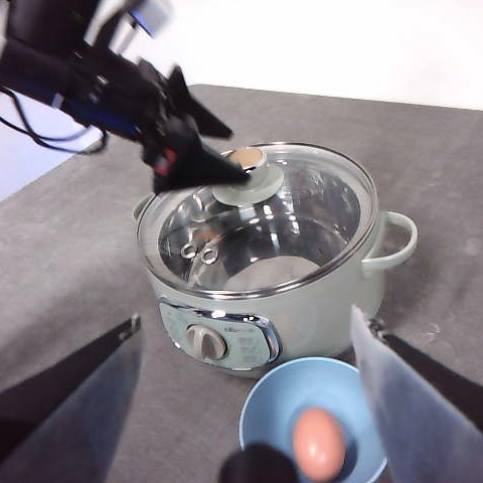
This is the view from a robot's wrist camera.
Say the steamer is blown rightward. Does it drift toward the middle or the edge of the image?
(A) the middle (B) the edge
B
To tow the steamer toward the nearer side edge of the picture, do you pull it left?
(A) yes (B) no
B
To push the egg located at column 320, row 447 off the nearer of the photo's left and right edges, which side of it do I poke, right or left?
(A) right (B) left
B
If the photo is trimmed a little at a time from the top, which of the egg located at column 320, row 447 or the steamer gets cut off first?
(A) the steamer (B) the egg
A
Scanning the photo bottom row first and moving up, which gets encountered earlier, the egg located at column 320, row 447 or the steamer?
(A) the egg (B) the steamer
A
